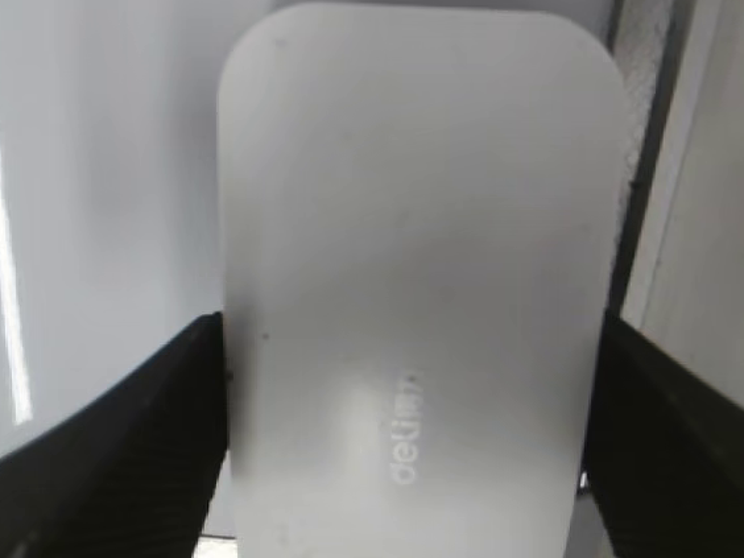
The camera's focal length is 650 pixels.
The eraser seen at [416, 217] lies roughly 3.6 centimeters from the fingertips.
